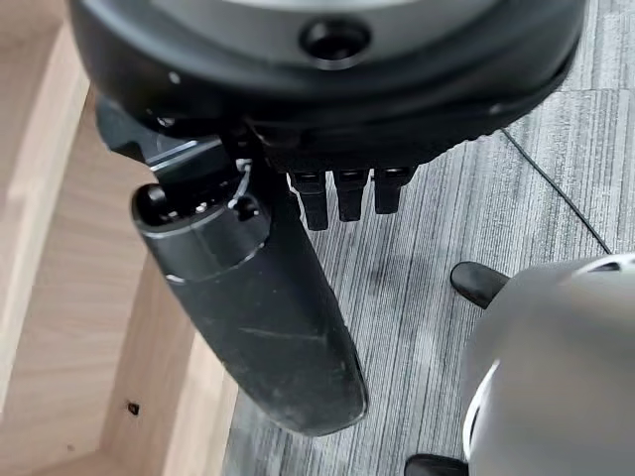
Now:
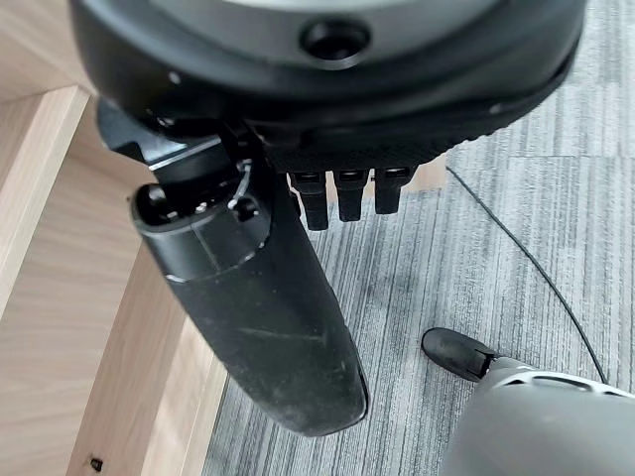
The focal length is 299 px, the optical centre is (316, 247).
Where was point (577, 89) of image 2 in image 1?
[618, 18]
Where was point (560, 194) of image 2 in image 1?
[596, 130]
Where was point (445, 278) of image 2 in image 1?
[473, 222]
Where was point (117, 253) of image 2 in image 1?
hidden
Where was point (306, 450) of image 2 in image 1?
hidden
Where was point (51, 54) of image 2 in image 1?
out of view
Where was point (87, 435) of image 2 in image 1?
[122, 384]
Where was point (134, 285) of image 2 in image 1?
hidden
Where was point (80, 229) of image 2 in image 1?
[100, 183]
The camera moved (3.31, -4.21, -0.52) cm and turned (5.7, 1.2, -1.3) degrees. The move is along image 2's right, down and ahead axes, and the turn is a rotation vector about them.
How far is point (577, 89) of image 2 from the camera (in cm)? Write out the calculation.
Same point in image 1: (618, 18)
Lens distortion: too large to triangulate
Depth by eye ≈ 56.8 cm
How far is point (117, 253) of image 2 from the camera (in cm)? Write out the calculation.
Same point in image 1: hidden, so can't triangulate
Depth by eye ≈ 68.1 cm
